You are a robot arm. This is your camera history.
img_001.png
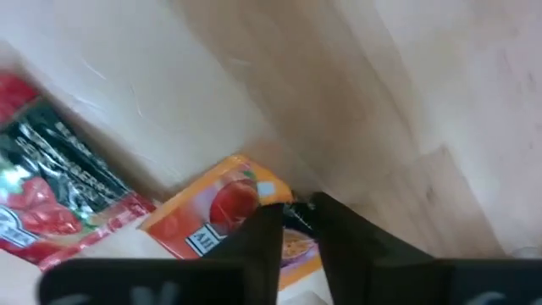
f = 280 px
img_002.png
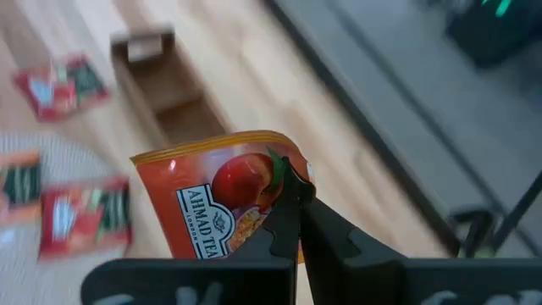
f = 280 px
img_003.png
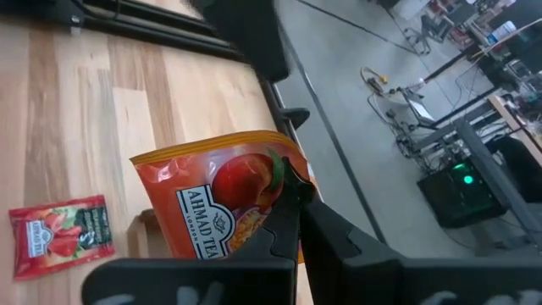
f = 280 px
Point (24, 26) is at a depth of 13.7 inches.
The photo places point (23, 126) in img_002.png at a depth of 11.2 inches.
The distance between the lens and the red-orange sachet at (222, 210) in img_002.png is 4.3 inches.
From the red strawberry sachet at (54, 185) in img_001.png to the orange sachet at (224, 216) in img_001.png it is 2.5 inches.
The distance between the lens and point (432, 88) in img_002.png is 75.2 inches.
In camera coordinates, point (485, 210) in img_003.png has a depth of 83.2 inches.
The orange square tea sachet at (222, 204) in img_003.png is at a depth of 4.2 inches.
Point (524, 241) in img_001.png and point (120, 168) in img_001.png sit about 7.0 inches from each other.
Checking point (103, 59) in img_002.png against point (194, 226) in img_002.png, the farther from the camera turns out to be point (103, 59) in img_002.png.
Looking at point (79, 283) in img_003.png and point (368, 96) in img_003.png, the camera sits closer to point (79, 283) in img_003.png.
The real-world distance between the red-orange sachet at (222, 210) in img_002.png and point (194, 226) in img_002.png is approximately 0.5 inches.
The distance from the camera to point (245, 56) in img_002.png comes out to 16.4 inches.
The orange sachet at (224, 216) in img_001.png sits 4.3 inches from the camera.
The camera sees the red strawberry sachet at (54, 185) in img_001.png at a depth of 4.0 inches.
